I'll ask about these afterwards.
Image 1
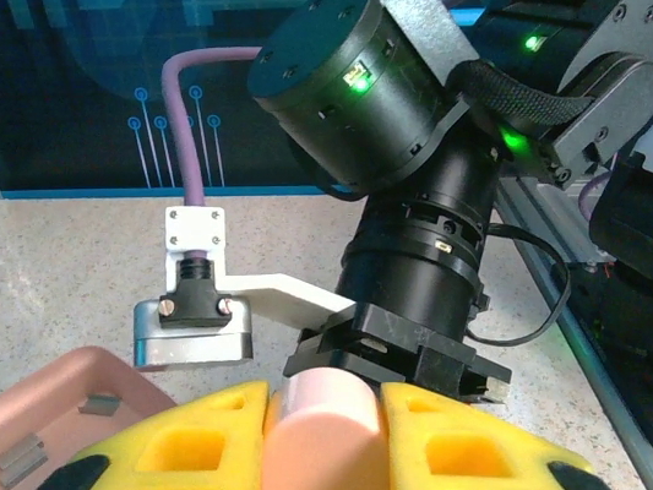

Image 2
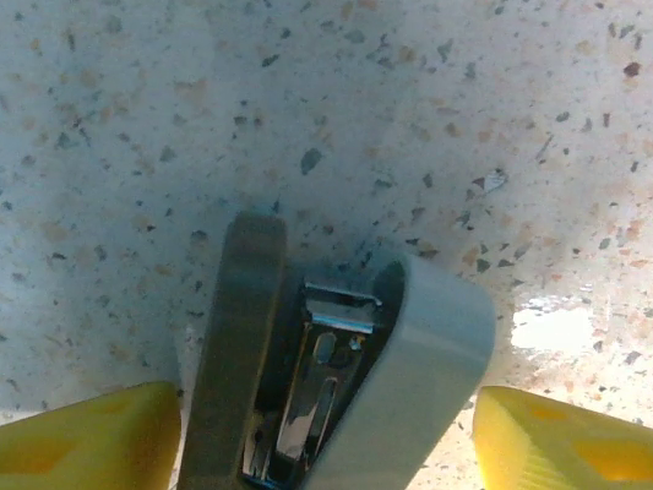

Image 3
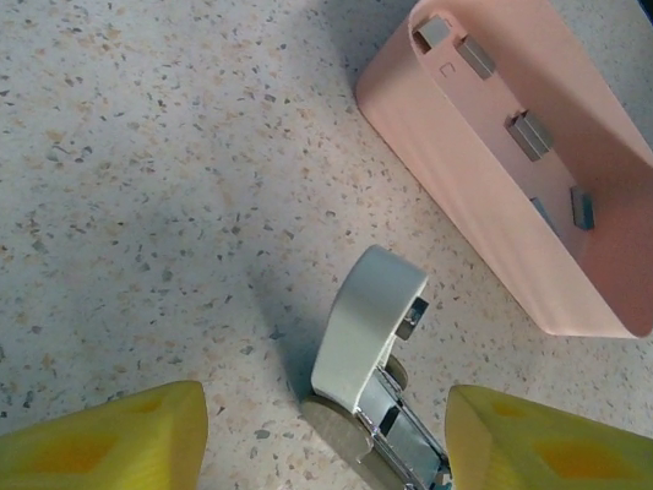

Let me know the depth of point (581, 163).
29.7 centimetres from the camera.
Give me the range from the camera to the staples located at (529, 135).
28.0 centimetres from the camera.
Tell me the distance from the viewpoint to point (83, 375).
12.8 centimetres.
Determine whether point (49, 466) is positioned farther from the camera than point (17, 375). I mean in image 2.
no
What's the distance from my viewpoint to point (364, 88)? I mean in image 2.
Approximately 7.6 centimetres.
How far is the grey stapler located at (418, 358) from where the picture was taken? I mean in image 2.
Roughly 6.7 centimetres from the viewpoint.
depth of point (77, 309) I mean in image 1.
Estimated at 45.1 centimetres.
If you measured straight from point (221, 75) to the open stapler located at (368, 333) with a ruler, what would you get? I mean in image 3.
I get 12.0 centimetres.
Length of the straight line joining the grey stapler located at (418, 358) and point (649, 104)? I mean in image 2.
Estimated: 5.8 centimetres.
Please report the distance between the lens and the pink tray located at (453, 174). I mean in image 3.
That's 20.4 centimetres.
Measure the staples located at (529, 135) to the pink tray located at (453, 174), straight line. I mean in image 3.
10.6 centimetres or so.
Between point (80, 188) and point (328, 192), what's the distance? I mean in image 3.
~9.1 centimetres
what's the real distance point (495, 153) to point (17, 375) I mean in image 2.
It comes to 10.0 centimetres.
